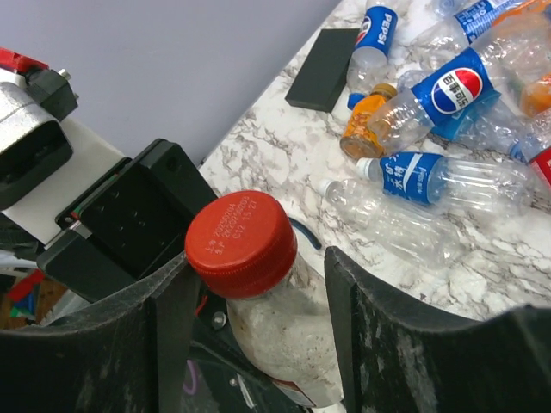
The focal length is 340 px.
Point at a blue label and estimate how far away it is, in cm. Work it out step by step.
Pixel: (380, 21)
Endpoints: (362, 26), (393, 34)
Size in the image = sqrt((393 - 362)^2 + (34 - 26)^2) = 32 px
Physical size: about 5.3 cm
Depth = focal length * physical size / size in the image = 340 * 5.3 / 32 = 56.3 cm
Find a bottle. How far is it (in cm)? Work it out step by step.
Pixel: (405, 228)
Endpoints: (318, 189), (458, 255)
Size in the image = sqrt((458 - 318)^2 + (255 - 189)^2) = 155 px
Physical size: about 22.1 cm
Depth = focal length * physical size / size in the image = 340 * 22.1 / 155 = 48.5 cm
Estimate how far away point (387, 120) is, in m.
0.427
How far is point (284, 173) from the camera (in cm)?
61.4
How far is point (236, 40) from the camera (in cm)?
67.9
